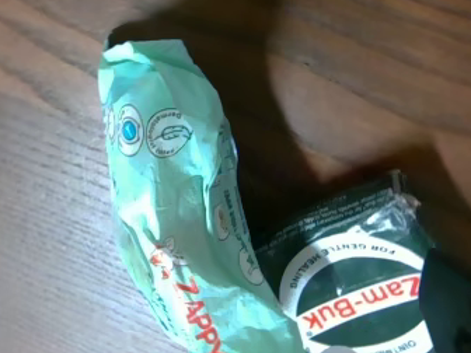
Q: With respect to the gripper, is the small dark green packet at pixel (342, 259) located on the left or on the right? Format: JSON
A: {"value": "right"}
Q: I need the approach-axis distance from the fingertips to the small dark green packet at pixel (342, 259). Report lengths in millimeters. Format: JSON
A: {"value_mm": 51}
